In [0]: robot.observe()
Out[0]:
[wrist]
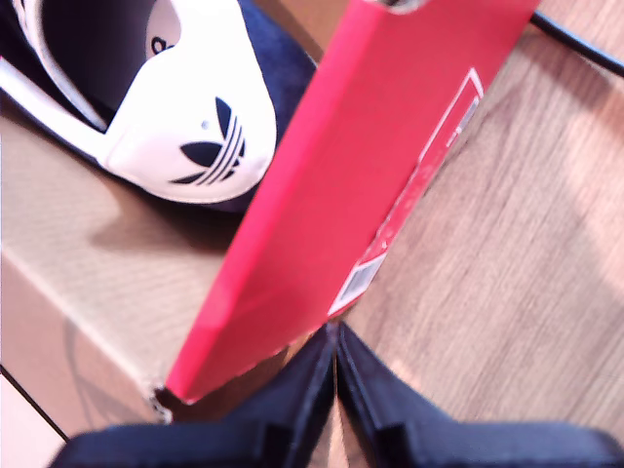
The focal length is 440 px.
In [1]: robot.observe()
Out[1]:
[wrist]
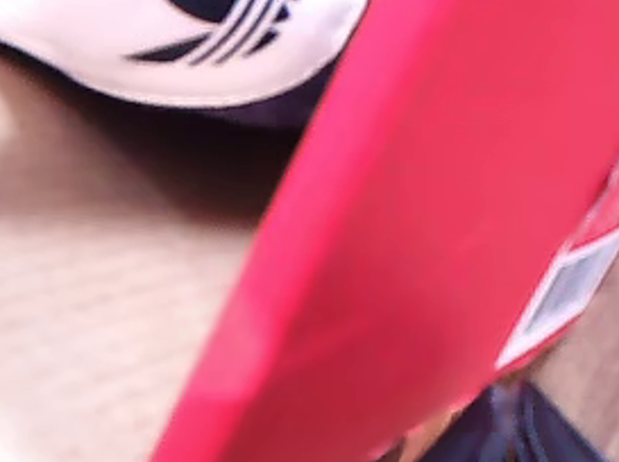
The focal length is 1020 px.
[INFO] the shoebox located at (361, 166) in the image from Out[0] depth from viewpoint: 96 millimeters
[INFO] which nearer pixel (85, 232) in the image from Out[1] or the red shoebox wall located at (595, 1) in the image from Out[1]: the red shoebox wall located at (595, 1) in the image from Out[1]
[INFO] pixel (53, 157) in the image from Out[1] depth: 144 millimeters
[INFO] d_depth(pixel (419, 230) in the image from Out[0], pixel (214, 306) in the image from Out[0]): 96 millimeters
